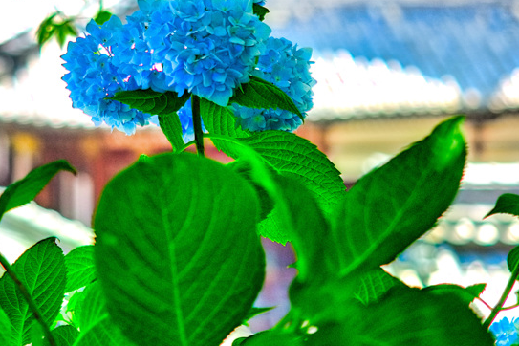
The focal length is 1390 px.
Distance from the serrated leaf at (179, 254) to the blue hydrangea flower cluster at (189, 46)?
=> 19.5cm
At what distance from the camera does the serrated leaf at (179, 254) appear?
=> 102.2cm
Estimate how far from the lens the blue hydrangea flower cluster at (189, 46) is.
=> 114.4cm
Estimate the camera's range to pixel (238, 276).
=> 102.0cm
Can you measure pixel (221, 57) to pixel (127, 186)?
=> 17.1cm
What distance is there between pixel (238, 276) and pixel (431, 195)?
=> 15.5cm
